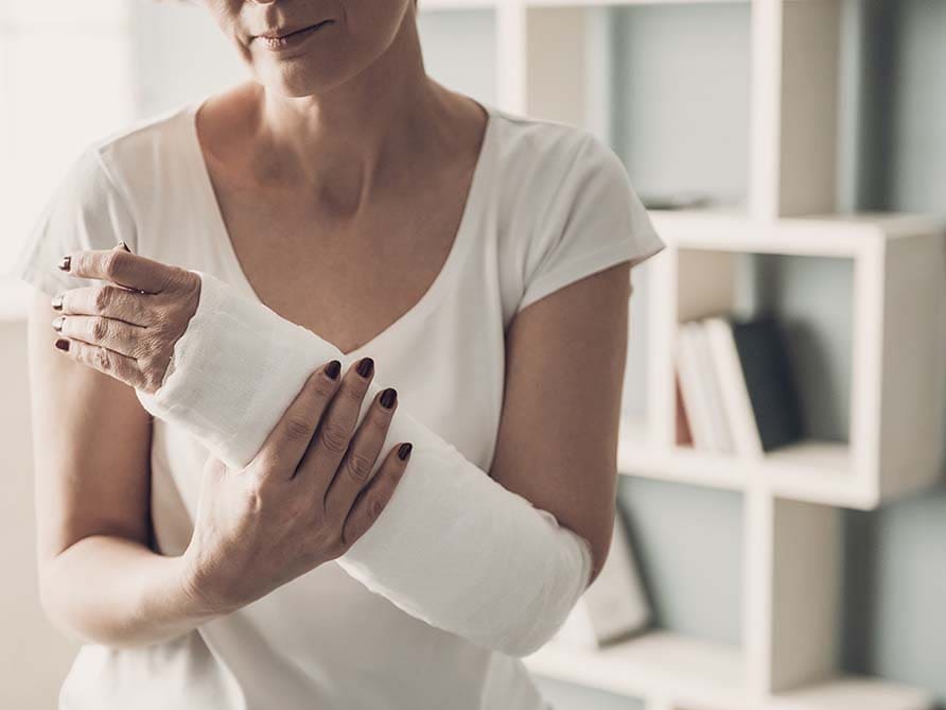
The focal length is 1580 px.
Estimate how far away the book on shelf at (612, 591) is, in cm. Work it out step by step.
Opposite edges: (620, 509), (555, 641)
True span: about 26.1 cm
Apparent span = sqrt((620 - 555)^2 + (641 - 509)^2) = 147 px
Distance = focal length * true span / apparent span = 1580 * 26.1 / 147 = 280.5 cm
